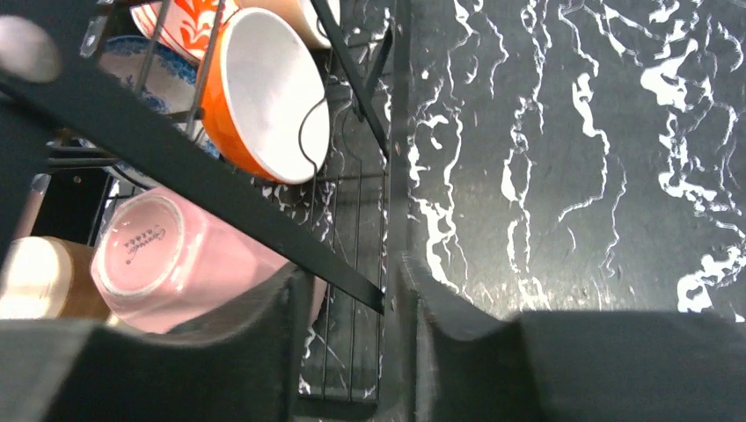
From the hand's current position, the blue-patterned bowl at x=120, y=54 is to the left.
Along the gripper's pointing direction, the pink mug at x=177, y=263 lies ahead of the fingertips by 0.6 cm.
Counting only the direction the gripper points, the blue-patterned bowl at x=120, y=54 is ahead of the jaw tips by 24.7 cm.
